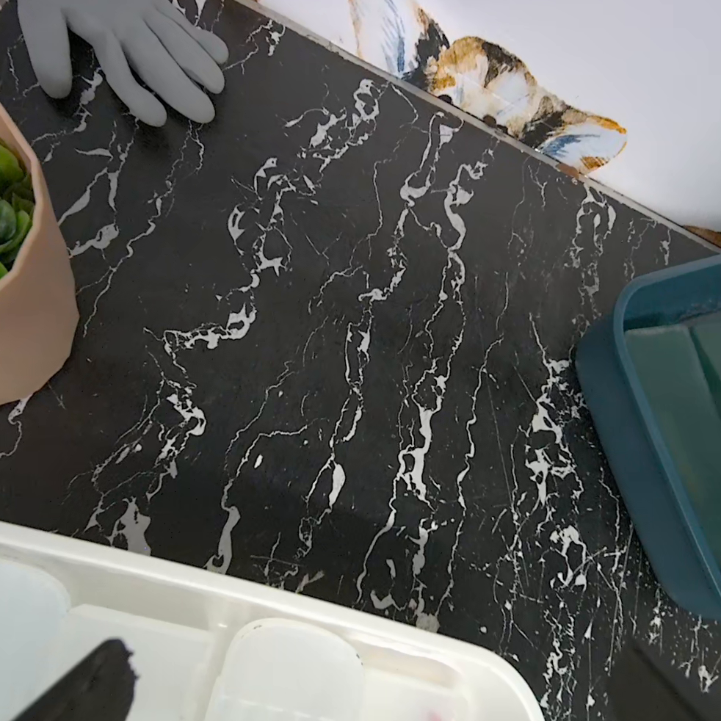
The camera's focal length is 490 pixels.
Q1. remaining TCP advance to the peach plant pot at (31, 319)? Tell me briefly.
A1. Close to 16.2 centimeters.

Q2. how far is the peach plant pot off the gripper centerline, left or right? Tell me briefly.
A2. Best guess: 16.5 centimeters to the left.

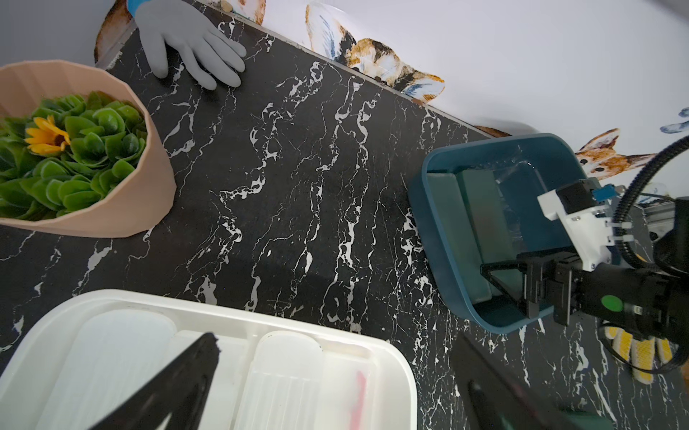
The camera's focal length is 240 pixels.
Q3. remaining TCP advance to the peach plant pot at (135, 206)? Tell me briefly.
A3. Close to 14.1 centimeters.

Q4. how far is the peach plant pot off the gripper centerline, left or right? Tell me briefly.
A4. Best guess: 18.9 centimeters to the left.

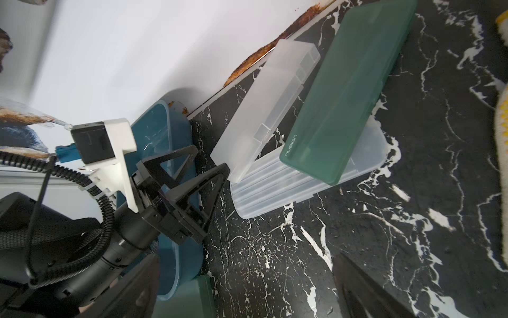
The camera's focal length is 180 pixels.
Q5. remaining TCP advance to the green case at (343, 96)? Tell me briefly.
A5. Close to 14.1 centimeters.

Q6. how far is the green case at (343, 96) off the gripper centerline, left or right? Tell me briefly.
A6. Best guess: 10.4 centimeters to the right.

